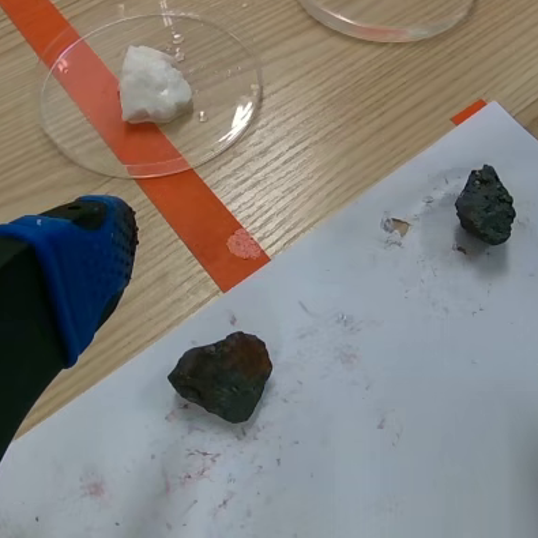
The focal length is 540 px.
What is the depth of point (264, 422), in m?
0.158
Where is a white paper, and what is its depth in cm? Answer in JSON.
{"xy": [406, 429], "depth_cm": 15.8}
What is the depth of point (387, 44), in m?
0.240
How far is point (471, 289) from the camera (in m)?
0.181
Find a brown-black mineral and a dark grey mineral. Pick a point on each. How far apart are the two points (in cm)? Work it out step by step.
Brown-black mineral: at (222, 376), depth: about 14.8 cm
Dark grey mineral: at (485, 206), depth: about 17.8 cm
Difference across the image: about 9.6 cm
Depth difference = 17.8 - 14.8 = 3.0 cm
Distance = sqrt(difference across the image^2 + depth difference^2) = sqrt(9.6^2 + 3.0^2) = 10.1 cm
